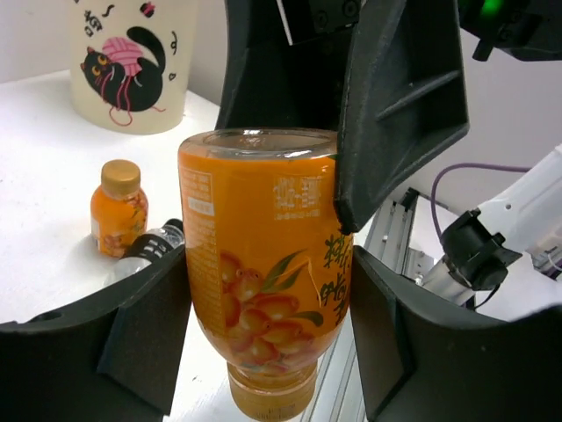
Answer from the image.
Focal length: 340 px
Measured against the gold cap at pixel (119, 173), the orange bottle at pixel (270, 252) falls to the right in the image.
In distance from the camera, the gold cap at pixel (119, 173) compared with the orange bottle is farther.
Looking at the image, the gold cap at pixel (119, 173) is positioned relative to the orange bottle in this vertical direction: up.
